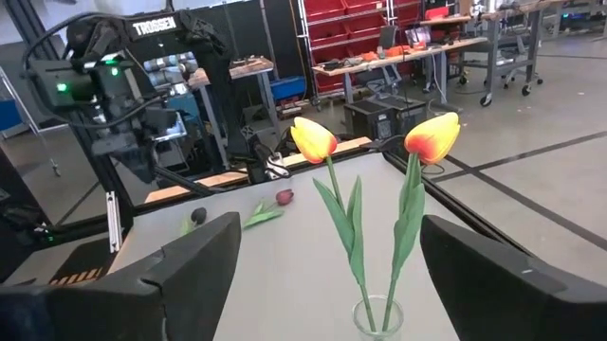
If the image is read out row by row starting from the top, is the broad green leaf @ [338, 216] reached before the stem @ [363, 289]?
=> Yes
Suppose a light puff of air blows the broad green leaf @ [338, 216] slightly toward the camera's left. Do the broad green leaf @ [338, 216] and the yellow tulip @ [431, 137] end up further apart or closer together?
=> Further apart
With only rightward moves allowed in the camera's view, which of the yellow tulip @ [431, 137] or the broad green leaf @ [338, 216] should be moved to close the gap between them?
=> The broad green leaf
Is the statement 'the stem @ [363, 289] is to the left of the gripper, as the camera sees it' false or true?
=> False
